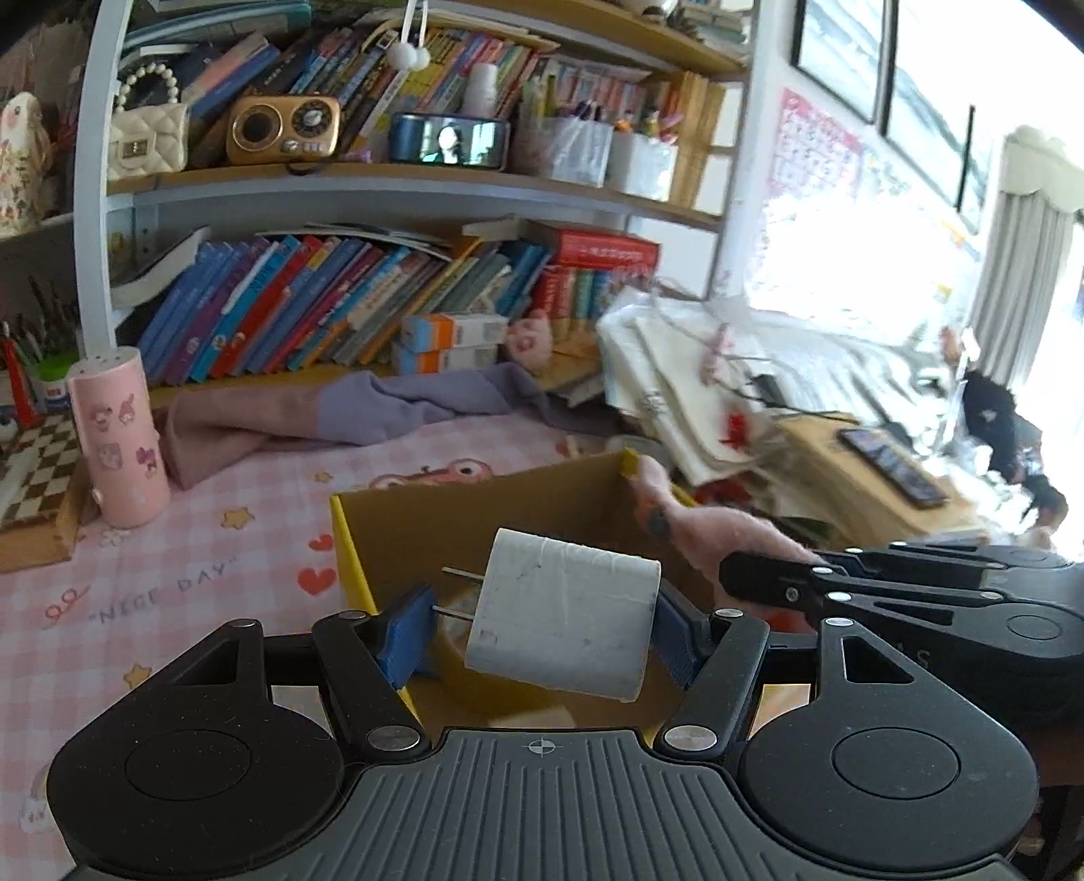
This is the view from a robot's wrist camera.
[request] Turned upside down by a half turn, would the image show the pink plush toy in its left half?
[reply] yes
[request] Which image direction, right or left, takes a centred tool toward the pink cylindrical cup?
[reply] left
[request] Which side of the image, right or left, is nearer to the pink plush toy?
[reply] right
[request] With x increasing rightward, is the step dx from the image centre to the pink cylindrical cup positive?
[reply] no
